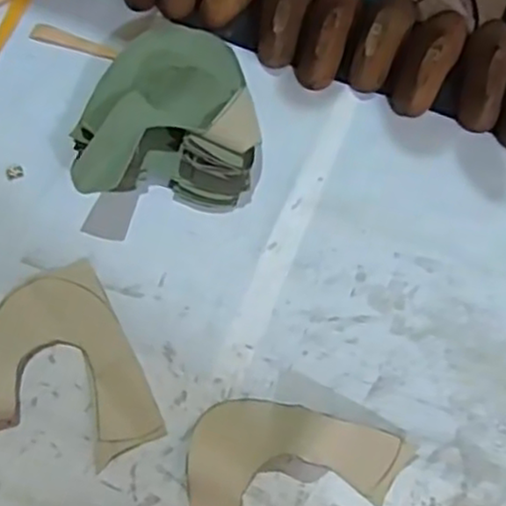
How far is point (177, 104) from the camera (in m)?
0.652
